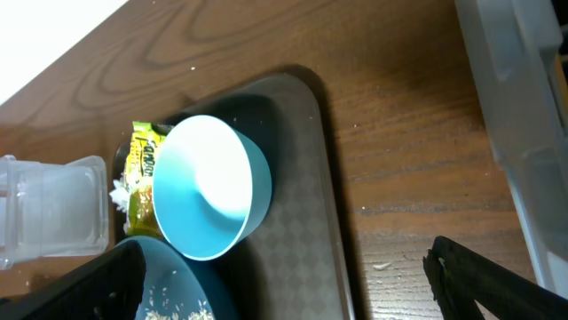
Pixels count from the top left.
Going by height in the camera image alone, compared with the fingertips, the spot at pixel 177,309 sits lower.
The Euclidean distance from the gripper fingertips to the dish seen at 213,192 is 21 cm.
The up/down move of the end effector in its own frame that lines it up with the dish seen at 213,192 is 8 cm down.
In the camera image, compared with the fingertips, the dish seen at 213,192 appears higher.
